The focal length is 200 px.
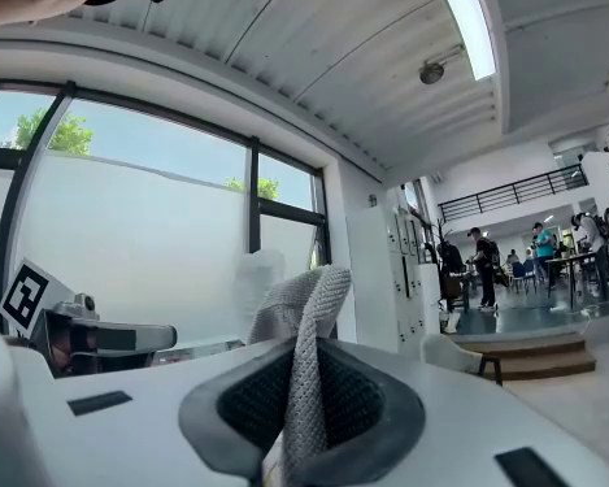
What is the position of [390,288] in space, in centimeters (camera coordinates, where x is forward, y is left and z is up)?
(160.2, -74.5, -39.8)

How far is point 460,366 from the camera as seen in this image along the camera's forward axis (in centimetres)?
88.4

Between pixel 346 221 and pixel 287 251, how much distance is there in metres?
0.689

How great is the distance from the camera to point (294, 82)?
4.851 ft

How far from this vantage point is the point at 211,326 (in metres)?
1.284

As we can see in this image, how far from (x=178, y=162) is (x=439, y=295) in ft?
10.712

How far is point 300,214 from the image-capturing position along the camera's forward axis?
2017 millimetres

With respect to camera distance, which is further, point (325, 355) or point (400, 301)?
point (400, 301)

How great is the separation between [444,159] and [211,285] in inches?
123.91

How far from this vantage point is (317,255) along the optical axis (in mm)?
2211

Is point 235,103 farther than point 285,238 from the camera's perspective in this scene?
No

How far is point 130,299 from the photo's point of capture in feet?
3.155

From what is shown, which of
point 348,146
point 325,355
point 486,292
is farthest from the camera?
point 486,292

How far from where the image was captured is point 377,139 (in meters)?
2.291

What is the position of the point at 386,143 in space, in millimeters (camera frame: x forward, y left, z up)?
(2353, -1094, 1348)

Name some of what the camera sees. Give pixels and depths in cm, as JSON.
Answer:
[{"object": "chair", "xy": [446, 353], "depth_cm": 92.8}, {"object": "cloth", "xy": [304, 343], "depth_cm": 8.8}]

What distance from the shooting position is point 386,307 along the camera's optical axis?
1.605 meters

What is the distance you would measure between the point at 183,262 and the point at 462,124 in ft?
11.008
